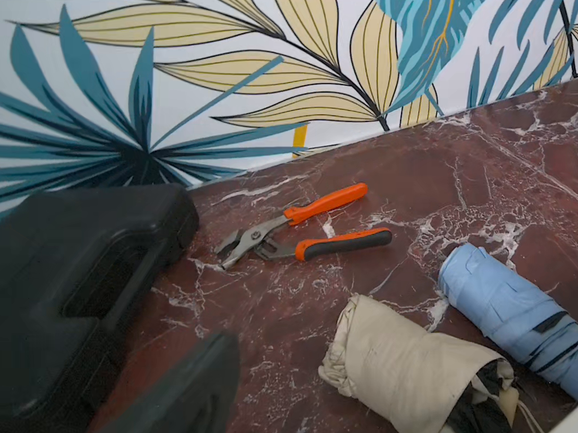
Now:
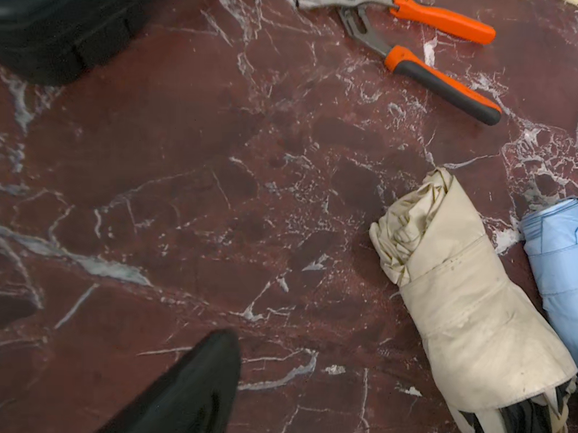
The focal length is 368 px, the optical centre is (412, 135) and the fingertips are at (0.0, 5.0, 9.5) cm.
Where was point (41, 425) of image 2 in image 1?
out of view
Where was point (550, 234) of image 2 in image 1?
[452, 281]
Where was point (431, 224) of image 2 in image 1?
[349, 336]
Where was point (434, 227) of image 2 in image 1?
[352, 336]
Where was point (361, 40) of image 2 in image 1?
[276, 257]
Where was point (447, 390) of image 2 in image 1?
out of view
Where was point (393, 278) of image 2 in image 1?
[348, 393]
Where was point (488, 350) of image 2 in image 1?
[419, 388]
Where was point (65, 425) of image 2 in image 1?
out of view
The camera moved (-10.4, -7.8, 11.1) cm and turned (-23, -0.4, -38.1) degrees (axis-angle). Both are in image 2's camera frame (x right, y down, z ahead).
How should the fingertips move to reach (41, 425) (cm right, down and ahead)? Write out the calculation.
In image 1: out of view, so can't triangulate
Estimated depth: about 16.1 cm
Right of the camera: about -16.3 cm
Down from the camera: about 12.0 cm
Offset = (right, down, depth) - fingertips = (-16.3, 12.0, 16.1) - (0.0, 5.0, 9.5) = (-16.3, 7.0, 6.6) cm
Between the fingers? no
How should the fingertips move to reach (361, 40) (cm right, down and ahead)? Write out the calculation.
In image 1: (276, 257)
Lens distortion: small
Corrected for the turn = (276, 257) rotated by (23, 0.4, 38.1) degrees = (281, 8)
Disparity in x = 281 - 361 = -80 px
Pixels from centre = 281 - 412 = -131 px
Depth = (focal length * move right - pixels from centre * move ahead) / disparity = (368 * (-10.4) - (-131) * 11.1) / (-80) = (-3827.2 - (-1454.1)) / (-80) = -2373.1 / (-80) = 29.7 cm
Right of the camera: about -4.1 cm
Down from the camera: about -7.2 cm
Offset = (right, down, depth) - fingertips = (-4.1, -7.2, 29.7) - (0.0, 5.0, 9.5) = (-4.1, -12.2, 20.2) cm
Between the fingers? no
